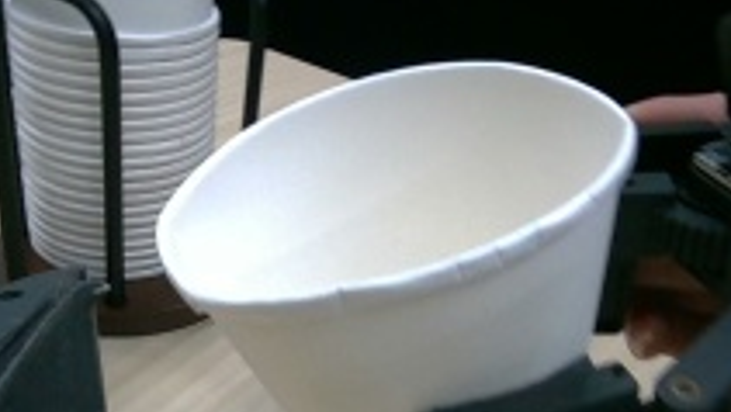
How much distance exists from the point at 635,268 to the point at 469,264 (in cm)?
9.7

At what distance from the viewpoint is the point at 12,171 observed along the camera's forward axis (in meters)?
0.226

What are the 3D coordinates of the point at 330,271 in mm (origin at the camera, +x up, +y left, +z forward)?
(-15, 8, 174)

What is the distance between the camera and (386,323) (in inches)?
4.77

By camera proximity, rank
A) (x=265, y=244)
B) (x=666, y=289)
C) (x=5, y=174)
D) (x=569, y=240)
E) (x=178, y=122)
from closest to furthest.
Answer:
(x=569, y=240) → (x=265, y=244) → (x=666, y=289) → (x=5, y=174) → (x=178, y=122)

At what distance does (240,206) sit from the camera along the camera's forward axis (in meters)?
0.165

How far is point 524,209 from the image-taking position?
0.572 ft

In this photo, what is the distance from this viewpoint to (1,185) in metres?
0.225

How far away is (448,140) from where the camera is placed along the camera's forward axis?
0.592 feet

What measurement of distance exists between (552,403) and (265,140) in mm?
85

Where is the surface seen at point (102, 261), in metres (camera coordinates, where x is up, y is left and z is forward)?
(-0.021, 0.101, 0.288)

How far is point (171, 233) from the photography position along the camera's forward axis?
5.78 inches

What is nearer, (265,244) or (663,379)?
(663,379)

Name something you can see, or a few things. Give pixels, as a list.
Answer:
- cup (407, 261)

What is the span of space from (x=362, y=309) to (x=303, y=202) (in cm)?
6.0

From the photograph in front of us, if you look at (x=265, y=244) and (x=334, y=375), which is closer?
(x=334, y=375)

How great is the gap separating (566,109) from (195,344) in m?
0.180

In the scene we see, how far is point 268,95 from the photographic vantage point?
1.657 ft
